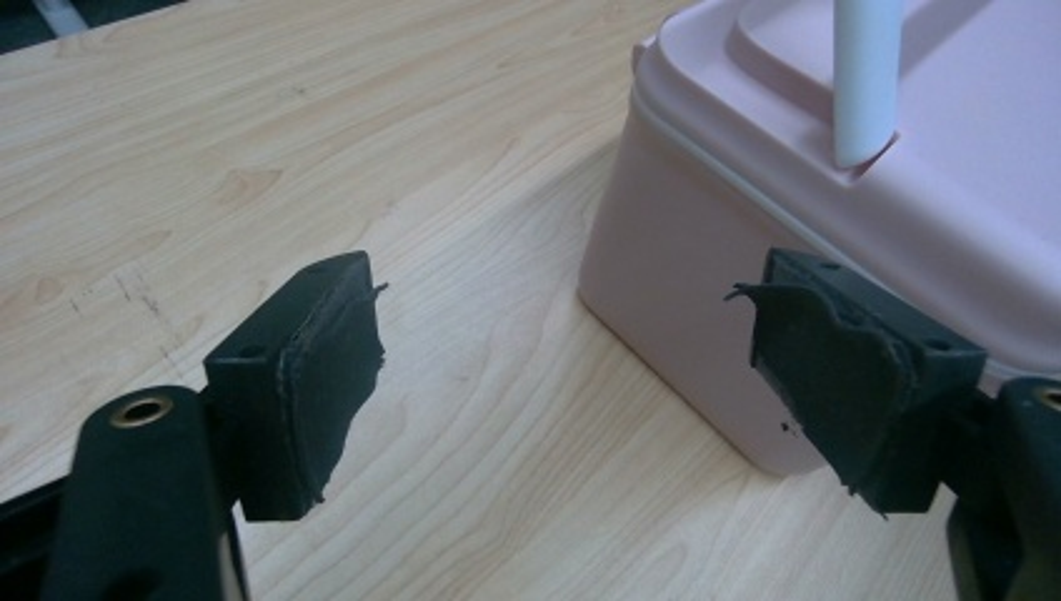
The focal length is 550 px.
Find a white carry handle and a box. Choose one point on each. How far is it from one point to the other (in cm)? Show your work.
White carry handle: at (867, 118), depth: about 13.9 cm
Box: at (937, 219), depth: about 13.9 cm
Difference in the image plane: about 3.2 cm
Depth difference = 13.9 - 13.9 = 0.0 cm
Total distance = sqrt(difference in the image plane^2 + depth difference^2) = sqrt(3.2^2 + 0.0^2) = 3.2 cm
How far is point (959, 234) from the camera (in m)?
0.137
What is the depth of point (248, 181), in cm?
31.1
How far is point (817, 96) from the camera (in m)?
0.157
